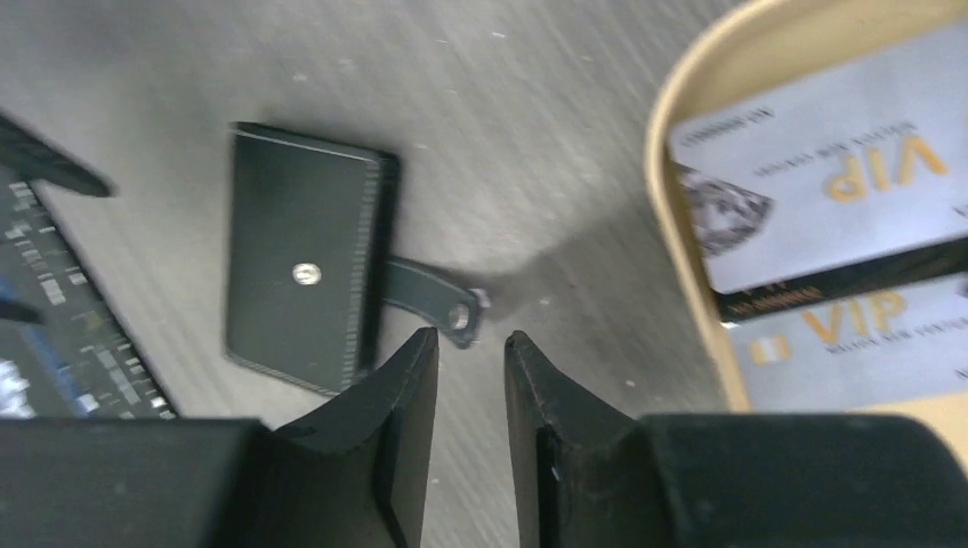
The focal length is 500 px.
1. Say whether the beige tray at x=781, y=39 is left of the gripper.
No
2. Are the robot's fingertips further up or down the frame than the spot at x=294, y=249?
Down
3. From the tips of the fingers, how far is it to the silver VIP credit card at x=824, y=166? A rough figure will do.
11 cm
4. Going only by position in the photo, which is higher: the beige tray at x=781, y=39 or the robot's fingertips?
The beige tray at x=781, y=39
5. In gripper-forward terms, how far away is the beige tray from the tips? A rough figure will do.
7 cm
